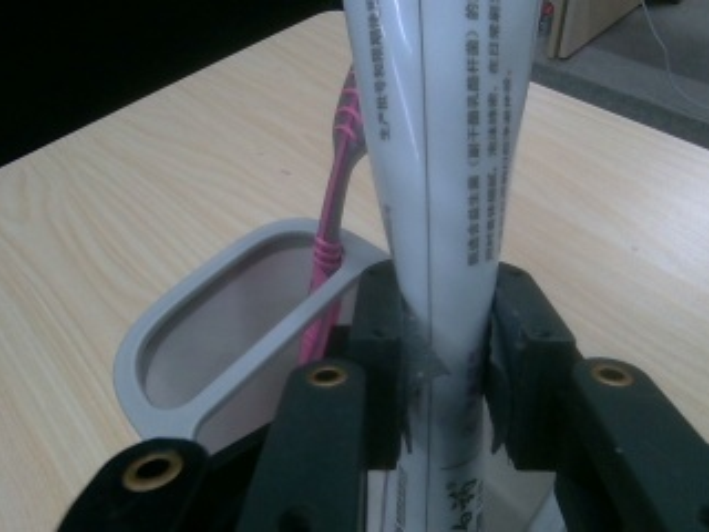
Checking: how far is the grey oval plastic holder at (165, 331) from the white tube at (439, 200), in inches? Approximately 3.8 in.
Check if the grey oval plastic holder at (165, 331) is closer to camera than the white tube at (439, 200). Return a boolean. False
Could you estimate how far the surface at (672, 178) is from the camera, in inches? Approximately 11.6 in.
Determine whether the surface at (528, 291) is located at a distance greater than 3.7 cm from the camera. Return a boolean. True
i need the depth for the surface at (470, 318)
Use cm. Approximately 8.4 cm.
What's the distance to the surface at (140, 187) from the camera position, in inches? Approximately 14.1 in.
